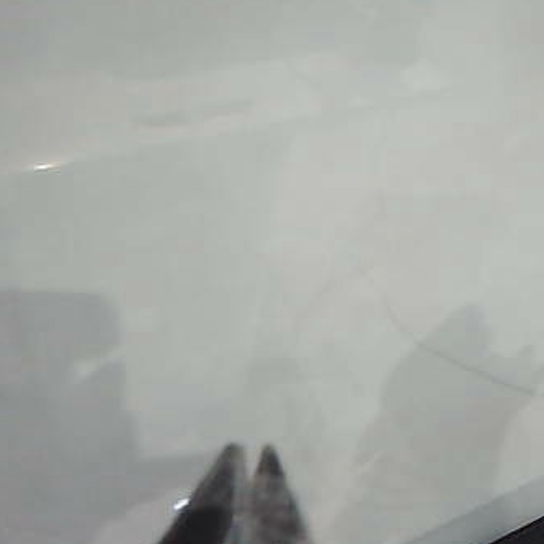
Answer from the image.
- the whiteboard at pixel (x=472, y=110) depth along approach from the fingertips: 28.3 centimetres.
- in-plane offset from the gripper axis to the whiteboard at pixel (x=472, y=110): Right: 8.3 centimetres, down: 7.4 centimetres.
